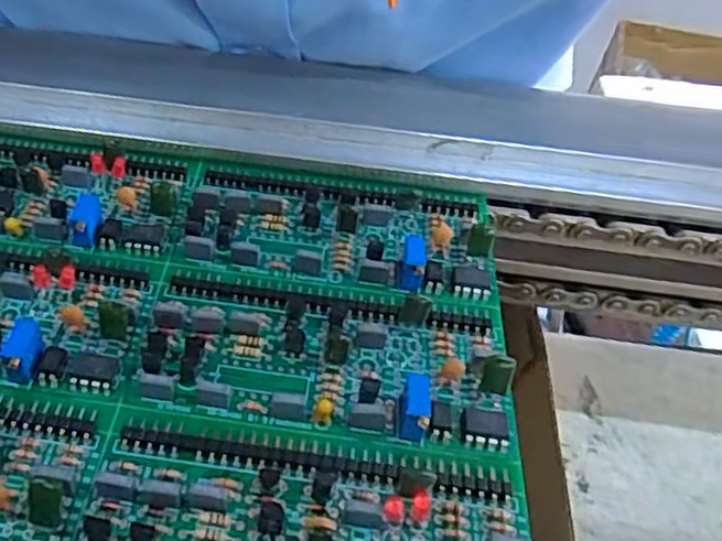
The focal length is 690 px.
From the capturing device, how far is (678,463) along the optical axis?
10.92 inches

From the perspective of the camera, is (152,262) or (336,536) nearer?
(336,536)

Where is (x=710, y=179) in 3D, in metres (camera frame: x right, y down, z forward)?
(0.100, -0.028, 0.212)

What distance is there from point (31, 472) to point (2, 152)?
9.8cm

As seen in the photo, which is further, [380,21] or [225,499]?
[380,21]

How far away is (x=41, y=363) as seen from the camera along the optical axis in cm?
14.3

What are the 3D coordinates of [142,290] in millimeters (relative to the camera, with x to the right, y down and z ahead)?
(-54, 4, 164)

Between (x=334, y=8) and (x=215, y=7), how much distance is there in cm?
3.6

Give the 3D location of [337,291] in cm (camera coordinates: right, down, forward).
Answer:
(-0.7, 0.5, 17.5)

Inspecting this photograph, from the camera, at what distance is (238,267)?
174mm

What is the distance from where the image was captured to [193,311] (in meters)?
0.161

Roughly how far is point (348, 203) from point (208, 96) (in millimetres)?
58

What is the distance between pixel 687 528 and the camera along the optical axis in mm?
262

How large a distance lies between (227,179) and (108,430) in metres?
0.081

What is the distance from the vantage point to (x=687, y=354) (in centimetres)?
31.5

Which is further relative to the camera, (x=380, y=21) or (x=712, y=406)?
(x=712, y=406)

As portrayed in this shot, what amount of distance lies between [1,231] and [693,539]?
24.3 cm

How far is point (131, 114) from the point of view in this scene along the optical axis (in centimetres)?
19.8

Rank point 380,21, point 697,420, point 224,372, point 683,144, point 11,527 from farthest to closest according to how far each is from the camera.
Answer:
point 697,420, point 683,144, point 380,21, point 224,372, point 11,527

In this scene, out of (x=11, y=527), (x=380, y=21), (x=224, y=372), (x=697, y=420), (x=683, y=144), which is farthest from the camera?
(x=697, y=420)

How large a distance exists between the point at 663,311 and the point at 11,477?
193 mm

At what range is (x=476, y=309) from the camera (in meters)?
0.175

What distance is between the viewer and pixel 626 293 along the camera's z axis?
232 millimetres
